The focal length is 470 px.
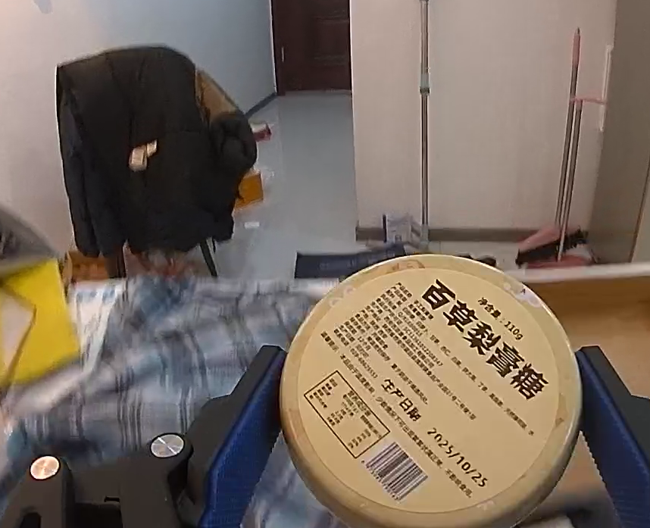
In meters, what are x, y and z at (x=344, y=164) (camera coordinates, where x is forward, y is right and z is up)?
(2.669, 0.105, 0.574)

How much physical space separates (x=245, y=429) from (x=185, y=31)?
10.008 feet

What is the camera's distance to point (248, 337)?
36.0 cm

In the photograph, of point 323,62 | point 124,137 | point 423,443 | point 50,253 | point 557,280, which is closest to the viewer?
point 423,443

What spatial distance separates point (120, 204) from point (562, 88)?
1551 mm

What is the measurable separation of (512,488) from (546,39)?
5.391 ft

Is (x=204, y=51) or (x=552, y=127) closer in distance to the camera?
(x=552, y=127)

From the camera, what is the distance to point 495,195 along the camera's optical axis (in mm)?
1687

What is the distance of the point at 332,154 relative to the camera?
2.819m

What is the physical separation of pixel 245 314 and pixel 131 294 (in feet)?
0.408

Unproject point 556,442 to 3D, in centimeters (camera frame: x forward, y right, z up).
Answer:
(8.2, 4.5, -3.8)

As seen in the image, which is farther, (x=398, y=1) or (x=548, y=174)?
(x=548, y=174)

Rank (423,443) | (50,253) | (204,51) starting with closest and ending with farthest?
1. (423,443)
2. (50,253)
3. (204,51)

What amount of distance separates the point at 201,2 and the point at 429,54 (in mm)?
2038

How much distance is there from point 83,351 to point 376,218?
62.37 inches

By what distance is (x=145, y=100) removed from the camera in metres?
1.274

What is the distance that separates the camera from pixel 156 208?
4.537 feet

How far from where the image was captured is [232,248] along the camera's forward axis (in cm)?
199.2

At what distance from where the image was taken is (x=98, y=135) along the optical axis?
126.6 cm

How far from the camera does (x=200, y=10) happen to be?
273.2 centimetres

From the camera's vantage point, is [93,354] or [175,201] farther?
[175,201]

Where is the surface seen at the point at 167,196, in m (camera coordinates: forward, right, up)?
(1.365, -0.489, 0.195)

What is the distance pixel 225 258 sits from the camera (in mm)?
1923
